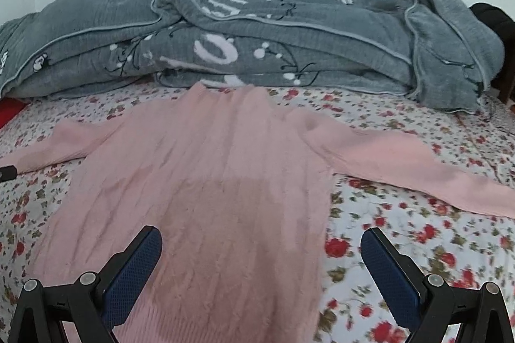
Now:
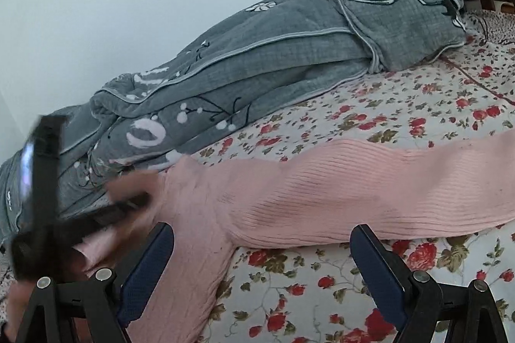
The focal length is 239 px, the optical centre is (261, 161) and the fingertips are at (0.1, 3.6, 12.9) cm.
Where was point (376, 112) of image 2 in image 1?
[410, 127]
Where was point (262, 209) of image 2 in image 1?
[356, 153]
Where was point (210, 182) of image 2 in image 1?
[288, 118]
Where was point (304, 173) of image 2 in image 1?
[389, 143]
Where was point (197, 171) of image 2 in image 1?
[272, 105]
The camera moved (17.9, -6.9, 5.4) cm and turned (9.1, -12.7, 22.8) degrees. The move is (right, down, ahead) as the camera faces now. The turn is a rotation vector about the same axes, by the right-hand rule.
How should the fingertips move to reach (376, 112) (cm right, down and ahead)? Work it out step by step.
In image 1: (410, 127)
Lens distortion: too large to triangulate
Depth by eye ≈ 28.2 cm
Right of the camera ≈ 15.1 cm
Down from the camera ≈ -6.3 cm
Offset = (right, down, depth) − fingertips = (15.1, -6.3, 28.2) − (0.1, 3.6, 12.9) = (15.0, -9.9, 15.3) cm
Is that point where the fingertips would close? no
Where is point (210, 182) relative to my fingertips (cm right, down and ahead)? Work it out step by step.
In image 1: (288, 118)
Lens distortion: small
With the camera's turn undone = (288, 118) rotated by (-9.1, 12.7, -22.8) degrees = (329, 137)
Disparity in x = 329 − 210 = 119 px
Pixels from centre = 329 − 261 = 68 px
Depth = (focal length × move right − pixels from centre × move ahead) ÷ disparity = (239 × 17.9 − 68 × 5.4) ÷ 119 = (4278.1 − 367.2) ÷ 119 = 3910.9 ÷ 119 = 32.9 cm
Right of the camera = (x − centre x) × depth ÷ focal length = (210 − 261) × 32.9 ÷ 239 = -7.0 cm
Down from the camera = (y − centre y) × depth ÷ focal length = (182 − 161) × 32.9 ÷ 239 = 2.9 cm
Offset = (right, down, depth) − fingertips = (-7.0, 2.9, 32.9) − (0.1, 3.6, 12.9) = (-7.1, -0.7, 20.0) cm
Is that point where the fingertips would close? no
